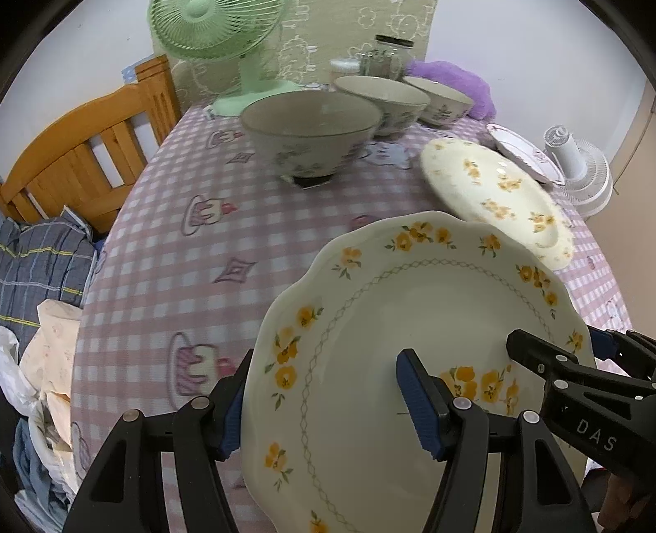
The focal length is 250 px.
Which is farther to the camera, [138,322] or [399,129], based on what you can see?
[399,129]

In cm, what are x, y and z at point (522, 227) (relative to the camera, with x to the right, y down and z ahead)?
(21.9, -5.0, 22.3)

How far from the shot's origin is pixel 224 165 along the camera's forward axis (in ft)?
0.845

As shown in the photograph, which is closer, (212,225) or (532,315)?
(532,315)

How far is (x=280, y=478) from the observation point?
70 mm

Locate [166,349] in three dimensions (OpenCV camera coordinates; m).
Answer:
(-0.113, 0.055, 0.144)

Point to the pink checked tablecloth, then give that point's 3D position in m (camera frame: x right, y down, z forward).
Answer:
(171, 254), at (-0.134, -0.013, 0.187)

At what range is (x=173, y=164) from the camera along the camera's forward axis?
265 millimetres

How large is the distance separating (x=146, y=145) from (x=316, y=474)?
72.3cm

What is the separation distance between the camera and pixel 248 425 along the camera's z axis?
0.240 feet

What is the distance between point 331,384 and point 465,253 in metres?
0.107

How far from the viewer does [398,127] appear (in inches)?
10.61

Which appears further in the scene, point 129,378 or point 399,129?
point 399,129

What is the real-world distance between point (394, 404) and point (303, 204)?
177mm

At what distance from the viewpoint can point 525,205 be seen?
242mm

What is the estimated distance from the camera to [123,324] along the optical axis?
149mm

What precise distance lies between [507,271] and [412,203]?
123 mm

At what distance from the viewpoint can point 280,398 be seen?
8.9 centimetres
